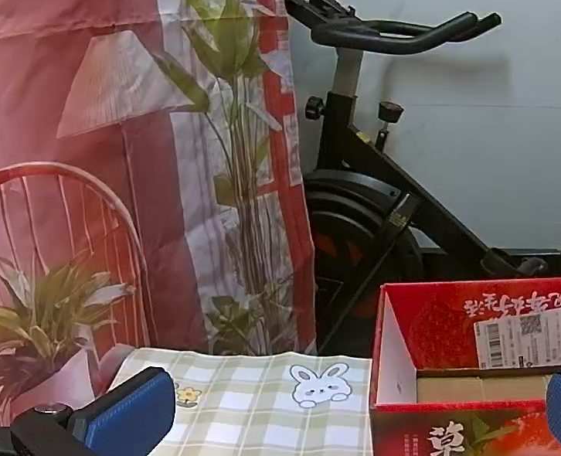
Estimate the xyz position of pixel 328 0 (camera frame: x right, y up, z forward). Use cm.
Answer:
(10.2, 53.5, 128.6)

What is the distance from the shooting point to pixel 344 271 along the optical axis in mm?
1380

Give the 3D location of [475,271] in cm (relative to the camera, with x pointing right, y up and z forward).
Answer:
(43.6, -9.8, 124.5)

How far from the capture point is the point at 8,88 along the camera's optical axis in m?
0.591

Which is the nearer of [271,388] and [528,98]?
[271,388]

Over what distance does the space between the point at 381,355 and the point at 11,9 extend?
21.57 inches

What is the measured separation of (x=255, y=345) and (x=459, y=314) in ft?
1.839

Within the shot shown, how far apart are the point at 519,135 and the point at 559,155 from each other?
117 mm

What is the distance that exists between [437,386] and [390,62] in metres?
1.049

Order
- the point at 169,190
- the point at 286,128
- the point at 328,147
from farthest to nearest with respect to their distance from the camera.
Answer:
the point at 328,147, the point at 286,128, the point at 169,190

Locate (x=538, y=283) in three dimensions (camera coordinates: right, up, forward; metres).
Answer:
(0.285, -0.062, 0.598)

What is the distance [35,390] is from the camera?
644 millimetres

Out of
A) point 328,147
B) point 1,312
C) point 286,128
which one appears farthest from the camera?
point 328,147

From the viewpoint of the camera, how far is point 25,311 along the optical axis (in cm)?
63.4

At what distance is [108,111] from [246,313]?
1.628 ft

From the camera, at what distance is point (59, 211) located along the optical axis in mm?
677

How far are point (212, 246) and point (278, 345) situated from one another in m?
0.307

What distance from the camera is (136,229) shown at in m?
0.813

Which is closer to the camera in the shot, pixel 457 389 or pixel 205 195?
pixel 457 389

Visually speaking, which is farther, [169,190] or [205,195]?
[205,195]

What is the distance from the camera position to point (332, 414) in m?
0.628

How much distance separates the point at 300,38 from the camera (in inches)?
55.85

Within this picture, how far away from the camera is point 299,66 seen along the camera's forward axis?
141.3 cm
